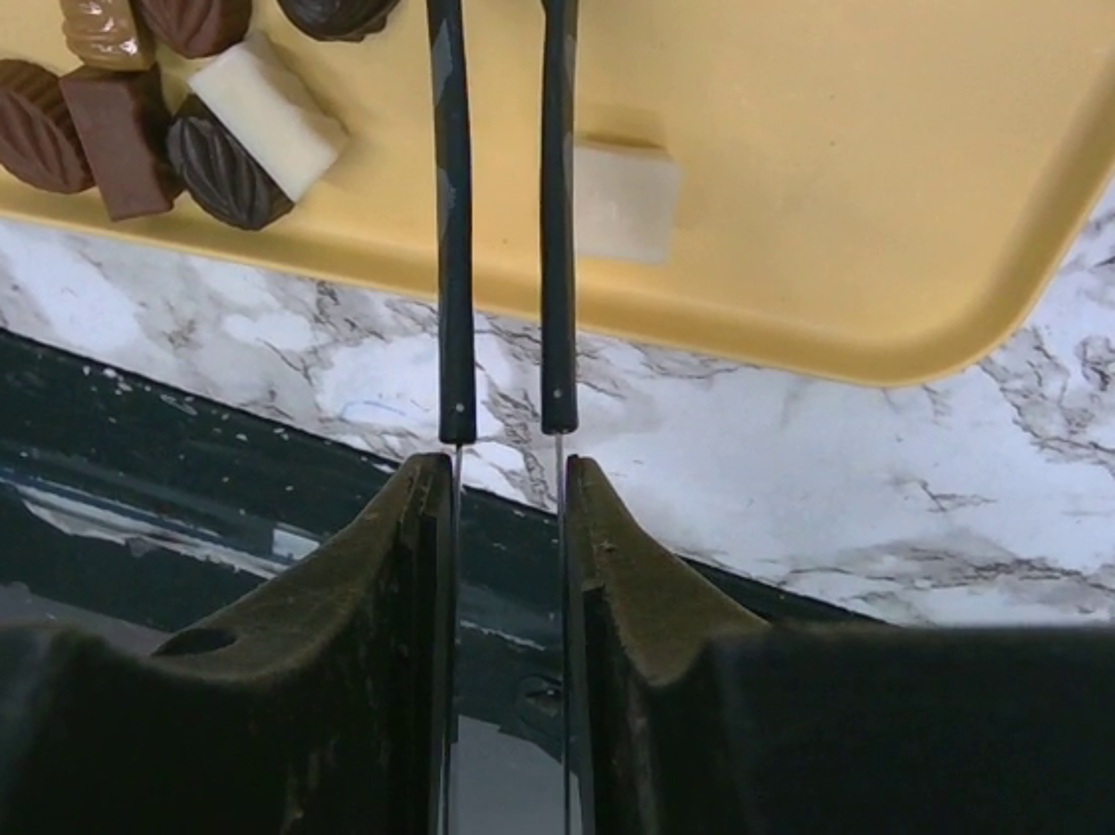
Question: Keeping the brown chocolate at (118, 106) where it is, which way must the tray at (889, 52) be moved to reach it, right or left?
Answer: left

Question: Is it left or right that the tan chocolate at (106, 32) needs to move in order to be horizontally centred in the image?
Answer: right

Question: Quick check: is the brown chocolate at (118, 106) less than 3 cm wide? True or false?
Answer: True.

